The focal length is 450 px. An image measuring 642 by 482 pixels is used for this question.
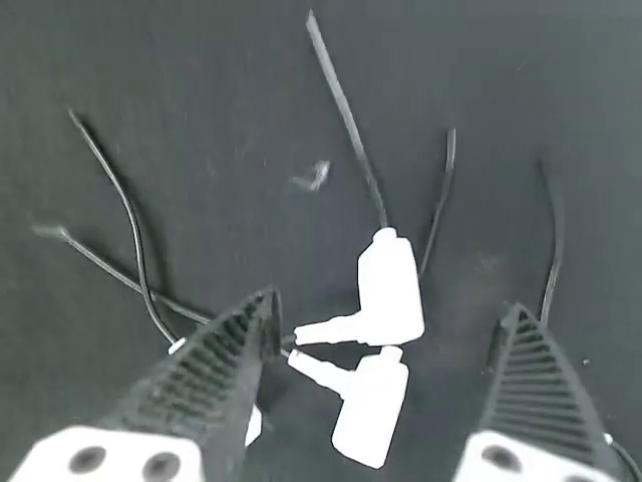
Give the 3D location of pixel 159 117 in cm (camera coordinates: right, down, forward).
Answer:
(-8.2, -6.1, 24.0)

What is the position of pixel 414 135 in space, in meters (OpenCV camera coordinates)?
(0.057, -0.057, 0.261)

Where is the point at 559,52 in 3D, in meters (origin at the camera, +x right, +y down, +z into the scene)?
(0.148, -0.110, 0.278)

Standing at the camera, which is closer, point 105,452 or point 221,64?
point 105,452

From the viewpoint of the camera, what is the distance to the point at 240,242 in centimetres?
24.1

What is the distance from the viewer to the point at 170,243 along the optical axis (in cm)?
23.6

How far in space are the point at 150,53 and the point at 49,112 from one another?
0.060 m

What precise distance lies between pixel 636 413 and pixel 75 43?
374mm

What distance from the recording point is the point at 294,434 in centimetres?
23.9

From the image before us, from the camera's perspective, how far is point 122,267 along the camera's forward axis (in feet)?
0.761

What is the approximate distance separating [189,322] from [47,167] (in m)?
0.106

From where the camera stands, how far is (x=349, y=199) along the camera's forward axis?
0.826 ft

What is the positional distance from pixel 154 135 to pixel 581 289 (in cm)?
25.6

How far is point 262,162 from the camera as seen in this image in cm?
24.6

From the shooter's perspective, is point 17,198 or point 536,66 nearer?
point 17,198

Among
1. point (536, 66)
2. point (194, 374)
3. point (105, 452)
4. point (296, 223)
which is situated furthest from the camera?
point (536, 66)

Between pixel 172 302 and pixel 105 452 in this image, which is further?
pixel 172 302

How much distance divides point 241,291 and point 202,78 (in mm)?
116

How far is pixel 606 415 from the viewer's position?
0.263 metres

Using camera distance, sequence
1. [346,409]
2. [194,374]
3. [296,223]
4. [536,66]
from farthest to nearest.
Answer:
[536,66] → [296,223] → [346,409] → [194,374]

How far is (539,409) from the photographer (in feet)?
0.281

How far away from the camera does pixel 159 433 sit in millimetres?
80

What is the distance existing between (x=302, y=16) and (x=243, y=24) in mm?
33
